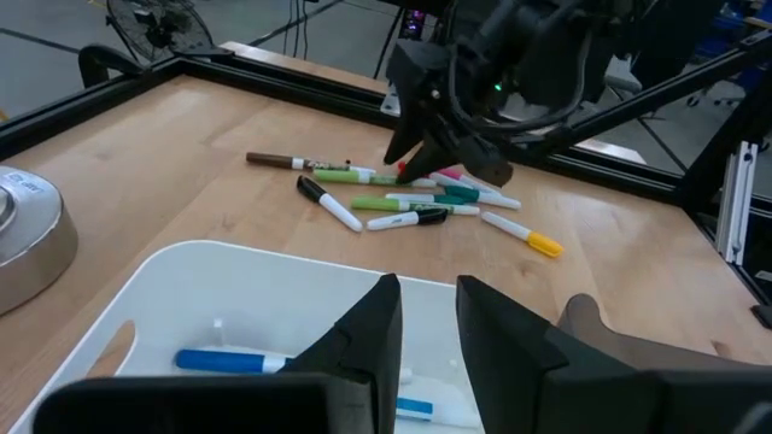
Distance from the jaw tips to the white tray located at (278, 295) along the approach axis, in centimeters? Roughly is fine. approx. 9 cm
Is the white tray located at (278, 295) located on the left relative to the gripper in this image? yes
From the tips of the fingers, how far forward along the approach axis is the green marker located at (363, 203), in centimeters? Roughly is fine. approx. 27 cm
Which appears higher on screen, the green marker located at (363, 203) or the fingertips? the green marker located at (363, 203)
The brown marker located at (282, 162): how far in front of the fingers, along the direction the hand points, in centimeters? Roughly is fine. approx. 30 cm
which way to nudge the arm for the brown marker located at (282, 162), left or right left
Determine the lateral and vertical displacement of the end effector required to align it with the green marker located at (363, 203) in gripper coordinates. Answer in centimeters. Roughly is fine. 4 cm left, 6 cm down
